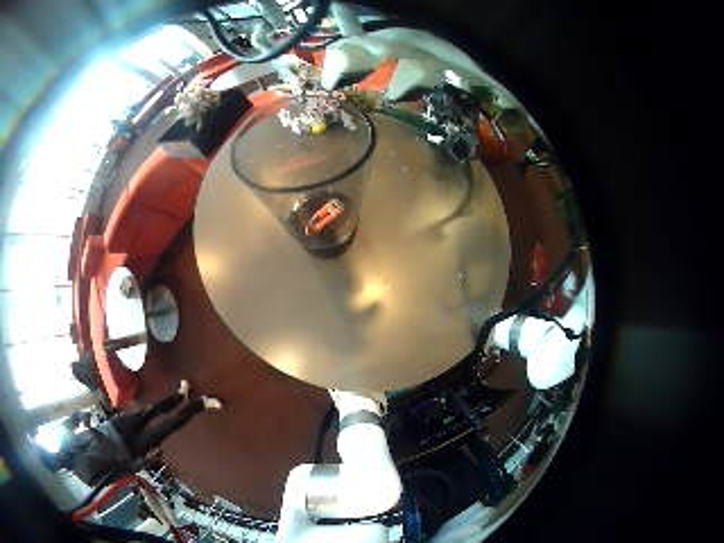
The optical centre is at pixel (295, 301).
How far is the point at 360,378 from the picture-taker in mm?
341

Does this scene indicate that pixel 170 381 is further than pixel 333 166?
Yes

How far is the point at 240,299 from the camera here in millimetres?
394

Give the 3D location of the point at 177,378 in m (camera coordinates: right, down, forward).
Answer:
(-1.295, 0.869, 1.555)

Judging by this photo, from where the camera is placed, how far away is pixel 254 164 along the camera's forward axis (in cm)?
13.4

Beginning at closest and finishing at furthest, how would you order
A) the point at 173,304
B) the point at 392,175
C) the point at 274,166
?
1. the point at 274,166
2. the point at 392,175
3. the point at 173,304

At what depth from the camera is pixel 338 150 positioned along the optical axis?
148 millimetres

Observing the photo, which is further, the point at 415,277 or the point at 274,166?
the point at 415,277

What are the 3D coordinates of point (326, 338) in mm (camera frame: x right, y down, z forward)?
(71, 79, 353)

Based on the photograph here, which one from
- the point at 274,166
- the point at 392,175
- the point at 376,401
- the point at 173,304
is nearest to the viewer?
the point at 274,166

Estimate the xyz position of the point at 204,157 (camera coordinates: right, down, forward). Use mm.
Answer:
(-386, -628, 533)

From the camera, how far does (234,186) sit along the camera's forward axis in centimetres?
38.5

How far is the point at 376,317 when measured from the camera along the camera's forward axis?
1.070 feet

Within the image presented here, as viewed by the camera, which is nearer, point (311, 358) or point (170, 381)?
point (311, 358)

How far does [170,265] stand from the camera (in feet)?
4.845

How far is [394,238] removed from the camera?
306 mm

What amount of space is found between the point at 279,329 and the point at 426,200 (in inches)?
17.69

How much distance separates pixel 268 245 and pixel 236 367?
4.204 feet

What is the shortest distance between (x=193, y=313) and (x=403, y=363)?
5.297ft

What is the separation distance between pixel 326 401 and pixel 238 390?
2.527ft

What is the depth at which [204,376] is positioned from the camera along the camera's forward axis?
1449 mm

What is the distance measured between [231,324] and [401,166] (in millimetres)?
568

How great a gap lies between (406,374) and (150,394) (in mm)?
2977
